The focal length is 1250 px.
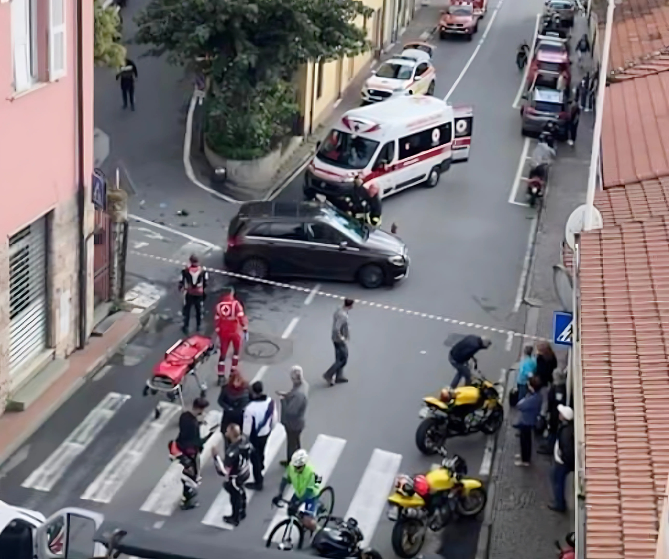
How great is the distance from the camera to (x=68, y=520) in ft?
42.9

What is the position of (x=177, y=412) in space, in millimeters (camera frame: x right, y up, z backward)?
(-2321, -1961, -18422)

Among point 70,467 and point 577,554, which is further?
point 70,467

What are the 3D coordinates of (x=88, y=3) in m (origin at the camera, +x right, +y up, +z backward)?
(-3.81, 4.28, -19.36)

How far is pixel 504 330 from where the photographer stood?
22.6 metres

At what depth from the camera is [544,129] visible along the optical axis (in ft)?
116

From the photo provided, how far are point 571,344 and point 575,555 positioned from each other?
15.6 feet

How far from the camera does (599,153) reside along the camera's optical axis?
70.9 feet

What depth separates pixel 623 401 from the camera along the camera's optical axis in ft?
39.7

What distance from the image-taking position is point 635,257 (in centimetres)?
1559

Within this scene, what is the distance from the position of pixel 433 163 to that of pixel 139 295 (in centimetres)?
1051

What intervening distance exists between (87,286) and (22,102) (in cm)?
381

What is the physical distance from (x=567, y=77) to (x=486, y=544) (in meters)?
26.6

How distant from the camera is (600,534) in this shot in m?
9.85

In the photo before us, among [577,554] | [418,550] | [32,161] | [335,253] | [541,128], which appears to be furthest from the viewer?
[541,128]

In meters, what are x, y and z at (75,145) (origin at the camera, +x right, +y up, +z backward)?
(-4.01, 2.08, -19.34)

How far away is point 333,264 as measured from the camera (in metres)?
23.7

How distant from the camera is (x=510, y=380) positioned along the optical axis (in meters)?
20.4

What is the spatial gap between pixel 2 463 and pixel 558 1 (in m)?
44.0

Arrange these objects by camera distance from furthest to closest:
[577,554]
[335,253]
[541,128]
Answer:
[541,128]
[335,253]
[577,554]

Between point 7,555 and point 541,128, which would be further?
point 541,128

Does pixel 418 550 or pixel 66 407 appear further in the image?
pixel 66 407

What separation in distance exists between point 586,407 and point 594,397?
0.24 metres
